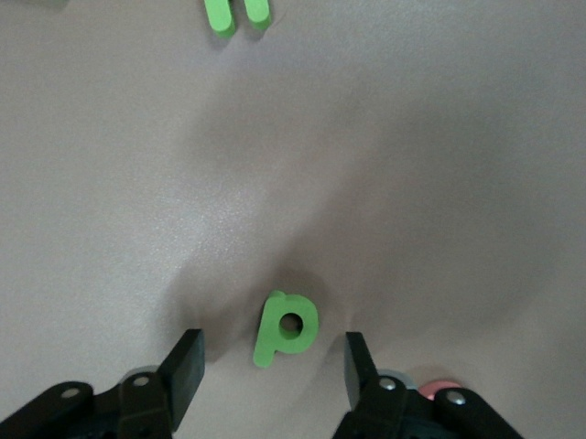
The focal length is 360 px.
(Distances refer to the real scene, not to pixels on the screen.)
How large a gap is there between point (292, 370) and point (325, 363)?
0.015m

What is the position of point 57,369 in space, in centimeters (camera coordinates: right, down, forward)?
(-10.9, 6.7, 16.0)

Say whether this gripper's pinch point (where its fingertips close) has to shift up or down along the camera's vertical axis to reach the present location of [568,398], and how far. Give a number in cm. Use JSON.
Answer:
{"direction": "down", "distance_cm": 1.8}

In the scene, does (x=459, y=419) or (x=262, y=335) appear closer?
(x=459, y=419)

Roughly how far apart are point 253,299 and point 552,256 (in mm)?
132

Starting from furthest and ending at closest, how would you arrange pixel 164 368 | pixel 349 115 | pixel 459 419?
1. pixel 349 115
2. pixel 164 368
3. pixel 459 419

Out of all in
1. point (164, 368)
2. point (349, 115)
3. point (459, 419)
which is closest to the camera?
point (459, 419)

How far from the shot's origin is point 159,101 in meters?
0.144

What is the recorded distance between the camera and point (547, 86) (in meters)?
0.143

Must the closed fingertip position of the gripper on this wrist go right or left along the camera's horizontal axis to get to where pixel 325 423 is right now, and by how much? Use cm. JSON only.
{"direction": "right", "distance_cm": 2.4}

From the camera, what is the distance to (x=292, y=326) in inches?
6.19

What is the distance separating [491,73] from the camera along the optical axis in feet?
0.467

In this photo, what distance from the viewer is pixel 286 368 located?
0.526 ft

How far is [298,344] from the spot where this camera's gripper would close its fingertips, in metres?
0.020

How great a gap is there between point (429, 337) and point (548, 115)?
0.106 m

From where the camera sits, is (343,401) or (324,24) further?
(343,401)

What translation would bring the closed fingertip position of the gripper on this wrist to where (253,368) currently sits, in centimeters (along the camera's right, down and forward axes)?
(-0.9, 0.3, -0.4)

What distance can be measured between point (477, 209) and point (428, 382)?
8.1 cm

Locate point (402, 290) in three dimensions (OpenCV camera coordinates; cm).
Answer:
(4.7, 2.9, 15.5)

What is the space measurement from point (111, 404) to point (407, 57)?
16.3 cm

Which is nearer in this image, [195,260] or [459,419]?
[459,419]

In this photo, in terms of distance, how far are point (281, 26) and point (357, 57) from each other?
0.033 metres

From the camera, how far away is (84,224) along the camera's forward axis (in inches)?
5.94

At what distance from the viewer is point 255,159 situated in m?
0.147

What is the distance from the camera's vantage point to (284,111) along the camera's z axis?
0.474 ft

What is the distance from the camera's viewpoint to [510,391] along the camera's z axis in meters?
0.162

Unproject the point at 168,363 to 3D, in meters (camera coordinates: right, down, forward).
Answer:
(-0.046, 0.050, 0.126)
